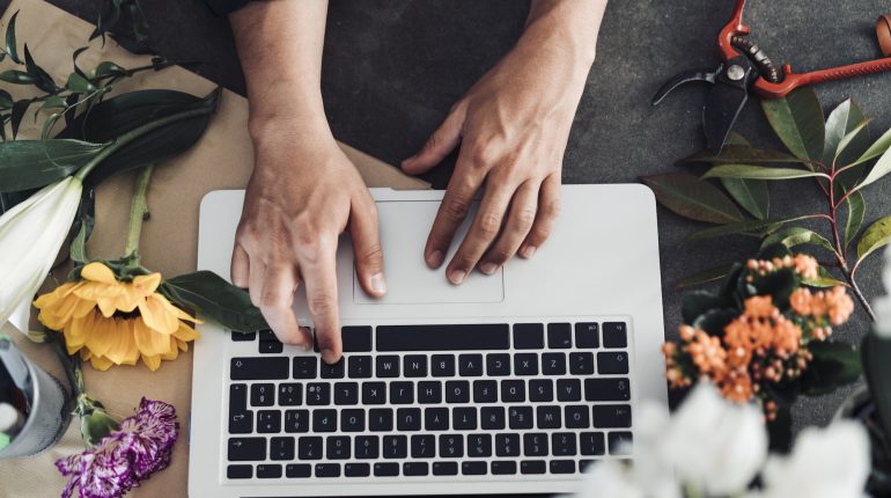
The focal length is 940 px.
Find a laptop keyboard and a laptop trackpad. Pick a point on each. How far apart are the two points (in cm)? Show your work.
Laptop keyboard: at (433, 403), depth ≈ 63.1 cm
Laptop trackpad: at (413, 265), depth ≈ 65.1 cm
Difference across the image ≈ 9.3 cm
Depth difference = 65.1 − 63.1 = 2.0 cm
Total distance = √(difference across the image² + depth difference²) = √(9.3² + 2.0²) = 9.5 cm
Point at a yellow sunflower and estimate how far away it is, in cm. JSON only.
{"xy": [116, 319], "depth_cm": 63.5}
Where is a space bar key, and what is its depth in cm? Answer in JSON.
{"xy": [443, 337], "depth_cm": 63.7}
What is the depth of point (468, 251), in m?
0.643
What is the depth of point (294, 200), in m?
0.650
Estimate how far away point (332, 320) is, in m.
0.626
